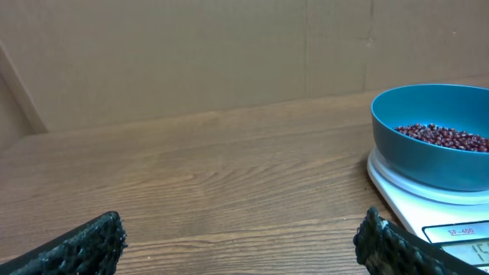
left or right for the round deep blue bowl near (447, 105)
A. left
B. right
B
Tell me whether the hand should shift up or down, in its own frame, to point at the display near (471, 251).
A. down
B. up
A
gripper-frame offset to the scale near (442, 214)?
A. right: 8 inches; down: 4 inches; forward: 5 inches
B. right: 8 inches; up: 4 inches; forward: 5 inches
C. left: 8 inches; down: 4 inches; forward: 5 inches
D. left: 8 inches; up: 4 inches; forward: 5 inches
A
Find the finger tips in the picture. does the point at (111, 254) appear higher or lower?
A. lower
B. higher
A
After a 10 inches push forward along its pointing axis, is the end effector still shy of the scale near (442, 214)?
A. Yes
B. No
B
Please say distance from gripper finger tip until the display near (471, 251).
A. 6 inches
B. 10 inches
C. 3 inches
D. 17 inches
B
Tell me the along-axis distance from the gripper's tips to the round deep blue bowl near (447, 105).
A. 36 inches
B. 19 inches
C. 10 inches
C
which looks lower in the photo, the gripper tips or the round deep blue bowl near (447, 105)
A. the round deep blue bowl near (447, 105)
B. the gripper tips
B
